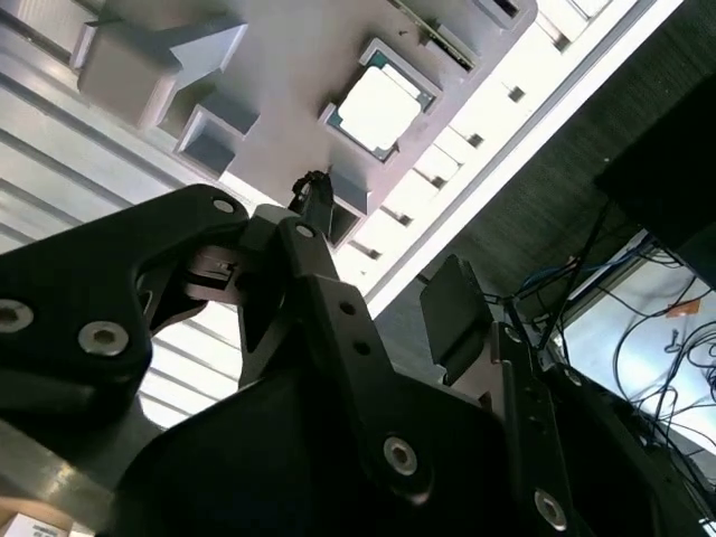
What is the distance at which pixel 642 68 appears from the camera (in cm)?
105.2

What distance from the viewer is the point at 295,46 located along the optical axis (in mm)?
279

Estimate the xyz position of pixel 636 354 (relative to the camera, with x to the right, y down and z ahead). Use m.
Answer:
(0.880, 0.280, 1.382)

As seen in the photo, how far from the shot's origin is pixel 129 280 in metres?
0.077

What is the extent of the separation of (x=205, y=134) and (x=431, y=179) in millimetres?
166

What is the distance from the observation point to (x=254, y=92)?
29.4 centimetres

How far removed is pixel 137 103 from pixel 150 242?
0.103 m

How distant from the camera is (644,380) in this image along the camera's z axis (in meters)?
1.453

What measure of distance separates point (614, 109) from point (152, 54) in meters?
1.234

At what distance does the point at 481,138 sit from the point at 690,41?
42.32 inches

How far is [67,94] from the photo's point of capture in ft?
0.989

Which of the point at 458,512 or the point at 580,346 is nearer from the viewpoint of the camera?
the point at 458,512

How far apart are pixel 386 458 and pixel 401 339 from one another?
4.958ft

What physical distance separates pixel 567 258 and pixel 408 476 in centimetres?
144.3

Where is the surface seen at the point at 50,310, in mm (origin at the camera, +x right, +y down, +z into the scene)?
(-45, 7, 65)

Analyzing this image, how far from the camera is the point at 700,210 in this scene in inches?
35.98

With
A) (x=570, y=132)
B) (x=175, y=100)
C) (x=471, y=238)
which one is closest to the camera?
(x=175, y=100)

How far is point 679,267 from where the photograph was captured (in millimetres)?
1197

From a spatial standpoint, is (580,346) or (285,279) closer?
(285,279)

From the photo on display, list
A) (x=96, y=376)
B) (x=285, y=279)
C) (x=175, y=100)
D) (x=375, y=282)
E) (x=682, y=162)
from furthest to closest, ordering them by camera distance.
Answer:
1. (x=682, y=162)
2. (x=375, y=282)
3. (x=175, y=100)
4. (x=285, y=279)
5. (x=96, y=376)

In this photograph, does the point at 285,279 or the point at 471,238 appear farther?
the point at 471,238

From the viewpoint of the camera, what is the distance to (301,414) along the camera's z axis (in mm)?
73

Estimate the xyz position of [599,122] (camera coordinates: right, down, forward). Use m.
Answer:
(0.621, -0.365, 1.125)
